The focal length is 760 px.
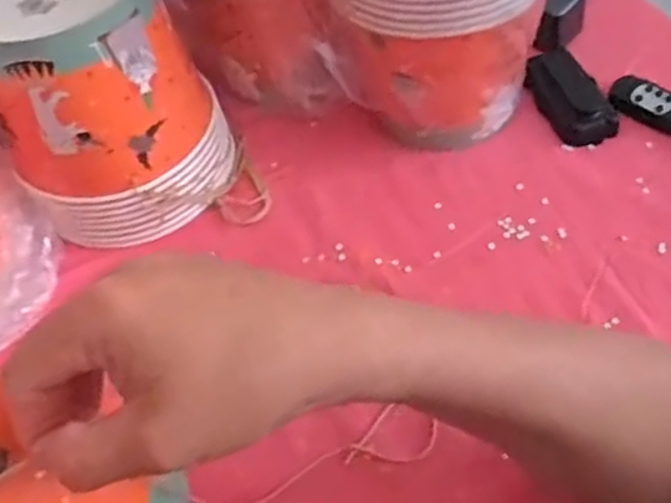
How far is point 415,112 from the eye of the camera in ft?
2.017

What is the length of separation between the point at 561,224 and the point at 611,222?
0.128 feet

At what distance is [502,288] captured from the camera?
0.554 meters

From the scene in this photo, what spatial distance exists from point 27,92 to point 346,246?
0.801ft

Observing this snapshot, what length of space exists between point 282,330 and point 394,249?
30.0 cm

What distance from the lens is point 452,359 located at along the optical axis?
314mm

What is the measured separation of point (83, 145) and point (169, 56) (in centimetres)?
8.8

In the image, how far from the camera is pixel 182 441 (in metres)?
0.288

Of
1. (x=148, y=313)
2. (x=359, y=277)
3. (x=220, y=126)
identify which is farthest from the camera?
(x=220, y=126)

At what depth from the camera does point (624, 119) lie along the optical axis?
2.042 ft

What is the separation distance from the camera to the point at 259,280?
11.86 inches

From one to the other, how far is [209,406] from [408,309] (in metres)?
0.089

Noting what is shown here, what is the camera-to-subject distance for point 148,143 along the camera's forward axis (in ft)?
1.856

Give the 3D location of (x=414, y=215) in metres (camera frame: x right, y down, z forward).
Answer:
(0.063, -0.029, 0.599)

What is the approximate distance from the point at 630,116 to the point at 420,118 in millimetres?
182

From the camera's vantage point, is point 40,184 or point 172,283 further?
point 40,184

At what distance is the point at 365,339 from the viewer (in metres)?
0.304

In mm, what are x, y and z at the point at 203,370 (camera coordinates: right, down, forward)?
(-47, 43, 288)

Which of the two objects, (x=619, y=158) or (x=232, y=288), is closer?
(x=232, y=288)

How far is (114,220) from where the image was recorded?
0.599 meters

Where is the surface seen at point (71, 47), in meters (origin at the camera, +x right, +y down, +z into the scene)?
(-0.167, -0.131, 0.501)

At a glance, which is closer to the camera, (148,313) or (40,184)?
(148,313)

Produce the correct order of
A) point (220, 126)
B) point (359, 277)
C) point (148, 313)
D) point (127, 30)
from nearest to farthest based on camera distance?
point (148, 313)
point (127, 30)
point (359, 277)
point (220, 126)
